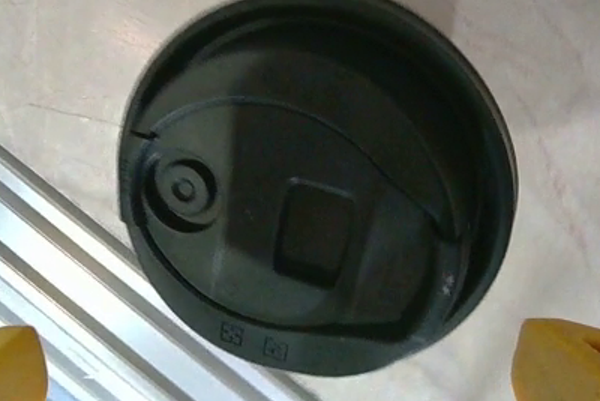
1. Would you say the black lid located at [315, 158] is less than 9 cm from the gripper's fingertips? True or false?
true
